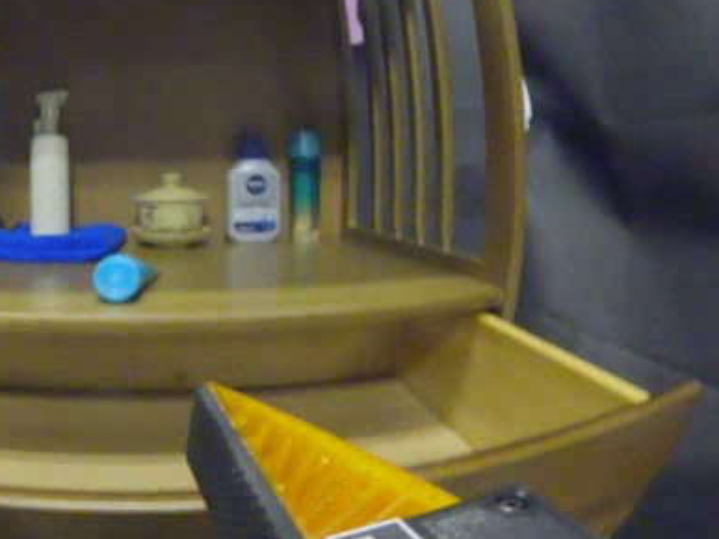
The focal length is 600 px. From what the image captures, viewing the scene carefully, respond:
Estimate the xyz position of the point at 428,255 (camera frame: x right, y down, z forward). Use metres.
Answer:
(0.064, -0.012, 0.542)

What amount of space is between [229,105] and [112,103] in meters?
0.14

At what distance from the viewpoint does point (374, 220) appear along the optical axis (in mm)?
672

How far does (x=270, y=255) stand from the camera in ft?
1.92

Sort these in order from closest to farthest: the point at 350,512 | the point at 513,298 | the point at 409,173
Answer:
the point at 350,512, the point at 513,298, the point at 409,173

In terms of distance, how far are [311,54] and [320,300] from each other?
1.414 feet

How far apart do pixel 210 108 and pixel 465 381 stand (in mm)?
464

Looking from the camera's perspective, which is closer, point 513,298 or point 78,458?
point 78,458

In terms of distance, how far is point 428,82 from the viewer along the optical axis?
21.82 inches

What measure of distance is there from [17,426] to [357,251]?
0.37 m

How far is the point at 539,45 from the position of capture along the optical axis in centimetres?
100.8

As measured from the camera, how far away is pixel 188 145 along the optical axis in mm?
665

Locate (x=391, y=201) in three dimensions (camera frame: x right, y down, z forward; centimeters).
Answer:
(3.4, -7.7, 62.8)

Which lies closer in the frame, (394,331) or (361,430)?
(361,430)

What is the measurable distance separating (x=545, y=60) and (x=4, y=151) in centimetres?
93.2

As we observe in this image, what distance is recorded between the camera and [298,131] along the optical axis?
2.334ft

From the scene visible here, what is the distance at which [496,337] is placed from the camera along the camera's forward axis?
413 millimetres

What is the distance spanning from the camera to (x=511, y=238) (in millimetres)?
431

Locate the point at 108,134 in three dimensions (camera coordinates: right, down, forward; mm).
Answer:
(-286, -179, 628)

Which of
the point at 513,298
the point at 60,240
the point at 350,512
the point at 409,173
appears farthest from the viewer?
the point at 409,173

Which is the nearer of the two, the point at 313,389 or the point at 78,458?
the point at 78,458

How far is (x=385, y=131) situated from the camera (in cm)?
62.0

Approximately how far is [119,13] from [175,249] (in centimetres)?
33.3
